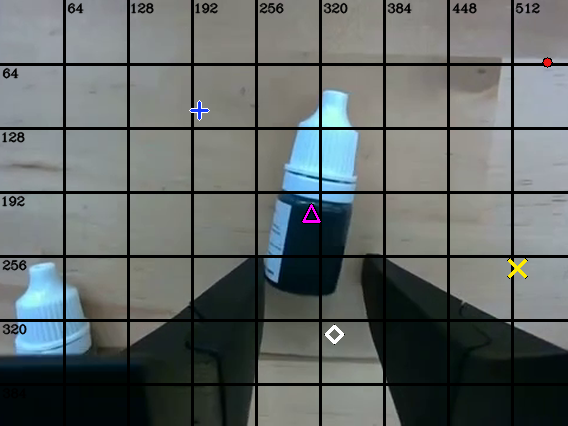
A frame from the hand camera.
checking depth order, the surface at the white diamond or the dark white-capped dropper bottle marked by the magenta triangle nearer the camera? The dark white-capped dropper bottle marked by the magenta triangle.
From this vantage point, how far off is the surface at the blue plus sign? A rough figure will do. 95 mm.
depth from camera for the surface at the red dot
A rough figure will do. 90 mm.
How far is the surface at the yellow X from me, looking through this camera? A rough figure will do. 102 mm.
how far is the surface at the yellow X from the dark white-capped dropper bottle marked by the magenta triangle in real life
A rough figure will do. 61 mm.
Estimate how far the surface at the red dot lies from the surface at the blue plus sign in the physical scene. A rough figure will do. 84 mm.
